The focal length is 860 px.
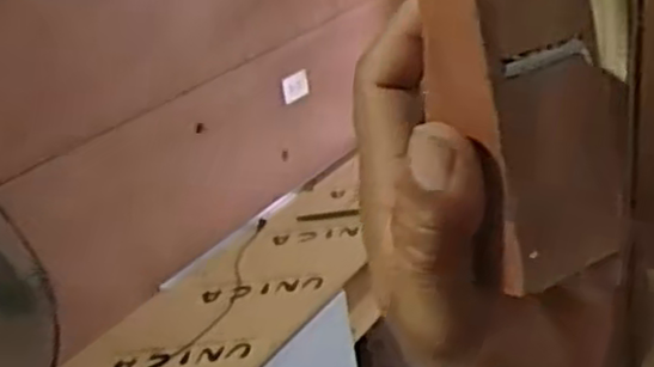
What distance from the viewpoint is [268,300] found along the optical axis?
2.246m

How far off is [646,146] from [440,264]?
10.7 cm

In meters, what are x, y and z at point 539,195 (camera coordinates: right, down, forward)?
(0.059, 0.003, 0.233)

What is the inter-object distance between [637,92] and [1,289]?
123.4 centimetres

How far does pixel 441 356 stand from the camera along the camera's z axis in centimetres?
24.9

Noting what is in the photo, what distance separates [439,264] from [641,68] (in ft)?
0.352

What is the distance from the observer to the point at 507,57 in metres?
0.219

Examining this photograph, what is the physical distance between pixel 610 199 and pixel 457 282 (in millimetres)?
57

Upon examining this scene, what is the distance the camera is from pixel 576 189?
0.799 feet

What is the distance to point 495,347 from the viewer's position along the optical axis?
0.250 metres

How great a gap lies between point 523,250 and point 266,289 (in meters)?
2.049

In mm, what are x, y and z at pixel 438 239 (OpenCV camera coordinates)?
(30, 15, 228)

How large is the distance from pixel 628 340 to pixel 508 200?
134 mm

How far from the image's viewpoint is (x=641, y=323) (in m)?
0.319

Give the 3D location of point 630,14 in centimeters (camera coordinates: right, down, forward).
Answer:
(9.8, -5.5, 26.9)

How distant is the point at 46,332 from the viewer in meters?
1.509

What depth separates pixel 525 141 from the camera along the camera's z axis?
0.227 metres

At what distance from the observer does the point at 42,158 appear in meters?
2.056
